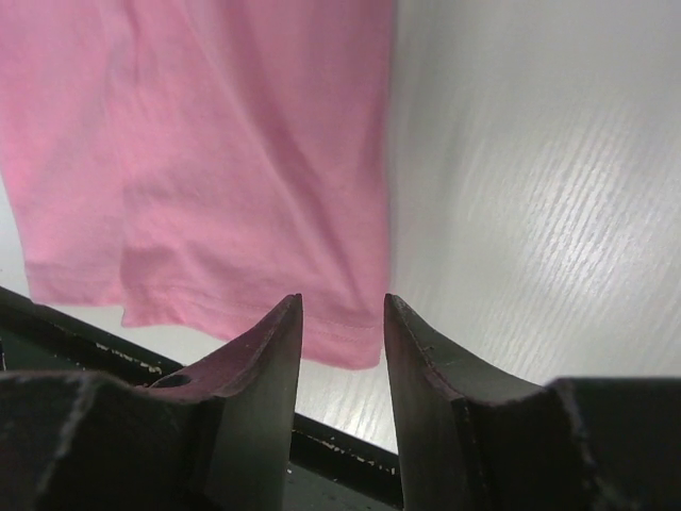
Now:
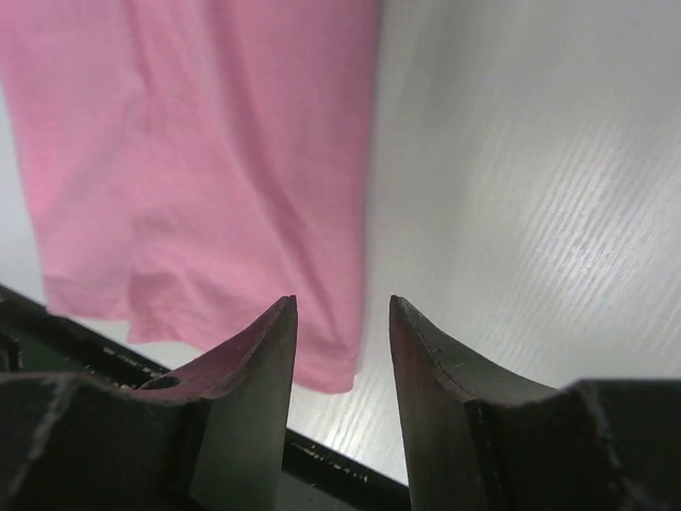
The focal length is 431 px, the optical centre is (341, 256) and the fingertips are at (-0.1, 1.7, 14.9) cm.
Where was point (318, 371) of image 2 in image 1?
[339, 343]
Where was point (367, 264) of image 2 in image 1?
[392, 215]
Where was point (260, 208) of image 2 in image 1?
[267, 159]
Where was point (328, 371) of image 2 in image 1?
[350, 343]
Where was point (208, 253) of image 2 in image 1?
[209, 220]
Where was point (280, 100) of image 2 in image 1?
[286, 30]
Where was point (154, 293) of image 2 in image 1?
[150, 270]
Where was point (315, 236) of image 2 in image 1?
[331, 186]
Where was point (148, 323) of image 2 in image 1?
[144, 304]
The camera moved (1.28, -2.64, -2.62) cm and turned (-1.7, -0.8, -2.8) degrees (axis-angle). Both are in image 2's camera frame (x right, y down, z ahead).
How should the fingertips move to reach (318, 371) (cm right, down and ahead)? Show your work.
Same point in image 1: (339, 343)
Lens distortion: small
With the camera's turn undone = (339, 343) rotated by (1.7, 0.8, 2.8) degrees = (341, 330)
Disparity in y = 330 - 371 = -41 px
Pixels from centre = 330 - 256 = 74 px
Depth = (focal length × move down - pixels from centre × move ahead) / disparity = (431 × (-2.64) - 74 × (-2.62)) / (-41) = (-1137.84 - (-193.88)) / (-41) = -943.96 / (-41) = 23.0 cm
Right of the camera = (x - centre x) × depth / focal length = (318 - 341) × 23.0 / 431 = -1.2 cm
Down from the camera = (y - centre y) × depth / focal length = (371 - 256) × 23.0 / 431 = 6.1 cm
From the fingertips = (right, down, depth) - fingertips = (-1.2, 6.1, 23.0) - (-0.1, 1.7, 14.9) = (-1.1, 4.4, 8.1) cm
Between the fingers? no
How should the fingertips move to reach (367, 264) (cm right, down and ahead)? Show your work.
Same point in image 1: (392, 215)
Lens distortion: small
With the camera's turn undone = (392, 215) rotated by (1.7, 0.8, 2.8) degrees = (401, 205)
Disparity in y = 205 - 264 = -59 px
Pixels from centre = 205 - 256 = -51 px
Depth = (focal length × move down - pixels from centre × move ahead) / disparity = (431 × (-2.64) - (-51) × (-2.62)) / (-59) = (-1137.84 - 133.62) / (-59) = -1271.46 / (-59) = 21.6 cm
Right of the camera = (x - centre x) × depth / focal length = (367 - 341) × 21.6 / 431 = 1.3 cm
Down from the camera = (y - centre y) × depth / focal length = (264 - 256) × 21.6 / 431 = 0.4 cm
From the fingertips = (right, down, depth) - fingertips = (1.3, 0.4, 21.6) - (-0.1, 1.7, 14.9) = (1.4, -1.3, 6.7) cm
Between the fingers? no
